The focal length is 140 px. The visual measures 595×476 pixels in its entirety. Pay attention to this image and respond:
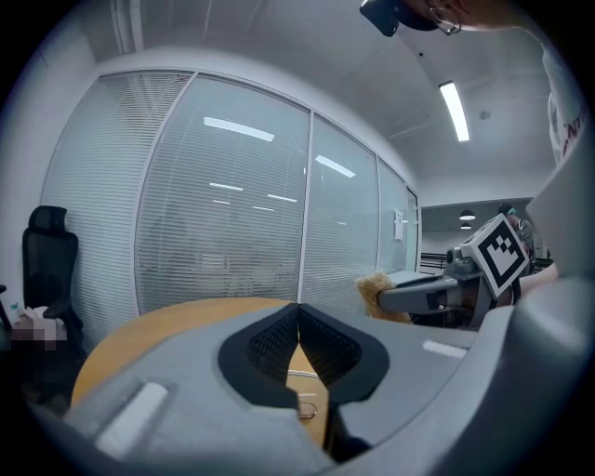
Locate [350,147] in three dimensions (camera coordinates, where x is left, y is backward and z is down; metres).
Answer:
(-0.616, -1.409, -1.017)

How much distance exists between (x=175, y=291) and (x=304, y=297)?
0.905 metres

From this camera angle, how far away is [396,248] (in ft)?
6.243

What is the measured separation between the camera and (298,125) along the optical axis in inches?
42.27

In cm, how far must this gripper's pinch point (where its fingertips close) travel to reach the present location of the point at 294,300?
102.7

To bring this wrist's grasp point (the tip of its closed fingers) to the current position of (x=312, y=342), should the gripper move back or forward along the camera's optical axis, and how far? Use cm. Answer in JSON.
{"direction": "back", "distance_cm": 2.3}

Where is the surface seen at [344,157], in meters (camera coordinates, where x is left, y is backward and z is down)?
(-0.496, -1.337, -0.824)

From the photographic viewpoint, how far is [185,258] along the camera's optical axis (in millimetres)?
691

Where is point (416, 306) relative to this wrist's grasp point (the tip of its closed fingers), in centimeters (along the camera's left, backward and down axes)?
(-13.0, -1.3, 2.9)

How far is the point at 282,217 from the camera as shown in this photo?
0.993 metres

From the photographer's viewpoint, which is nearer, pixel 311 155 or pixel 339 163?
pixel 311 155

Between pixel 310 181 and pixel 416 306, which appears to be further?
pixel 310 181

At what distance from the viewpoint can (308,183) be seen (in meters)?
1.090

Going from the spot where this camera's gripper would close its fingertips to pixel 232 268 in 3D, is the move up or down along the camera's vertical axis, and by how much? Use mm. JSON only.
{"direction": "down", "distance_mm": 156}

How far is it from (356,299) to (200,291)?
146.4cm

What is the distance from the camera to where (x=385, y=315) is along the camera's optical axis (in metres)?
0.165

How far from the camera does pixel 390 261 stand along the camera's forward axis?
70.25 inches

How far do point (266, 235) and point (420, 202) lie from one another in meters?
3.803

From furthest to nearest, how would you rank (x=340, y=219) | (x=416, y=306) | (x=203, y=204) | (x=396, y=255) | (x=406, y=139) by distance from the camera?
1. (x=406, y=139)
2. (x=396, y=255)
3. (x=340, y=219)
4. (x=203, y=204)
5. (x=416, y=306)

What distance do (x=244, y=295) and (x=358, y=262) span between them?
3.718 feet

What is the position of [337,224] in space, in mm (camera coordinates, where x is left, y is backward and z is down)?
(-368, -1249, -97)

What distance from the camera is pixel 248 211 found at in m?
0.879

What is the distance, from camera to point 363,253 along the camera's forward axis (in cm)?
143.9

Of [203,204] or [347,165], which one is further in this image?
[347,165]

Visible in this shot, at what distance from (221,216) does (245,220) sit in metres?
0.154

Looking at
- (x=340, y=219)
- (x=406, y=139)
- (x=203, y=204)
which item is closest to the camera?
(x=203, y=204)

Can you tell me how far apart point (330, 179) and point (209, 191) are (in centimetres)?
98.8
